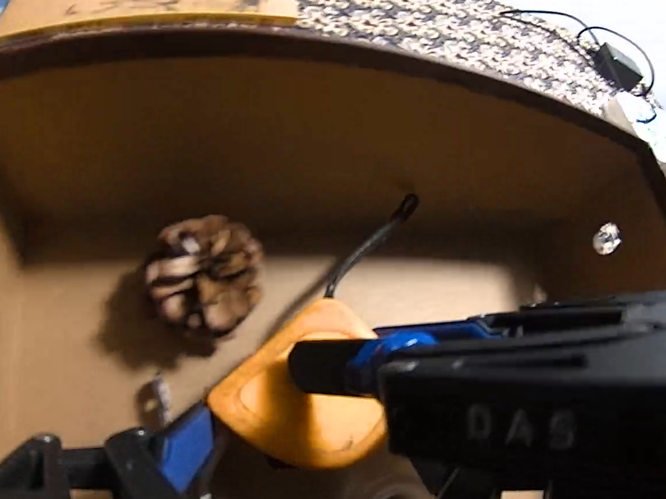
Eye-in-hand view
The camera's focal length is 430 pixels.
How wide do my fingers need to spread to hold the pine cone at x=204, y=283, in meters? 0.047
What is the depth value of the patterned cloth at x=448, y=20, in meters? 0.345
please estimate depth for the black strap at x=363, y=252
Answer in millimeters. 201
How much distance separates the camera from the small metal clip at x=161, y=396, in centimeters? 16.9
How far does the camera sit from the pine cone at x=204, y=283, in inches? 6.2
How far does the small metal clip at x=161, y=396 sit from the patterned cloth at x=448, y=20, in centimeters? 41.7
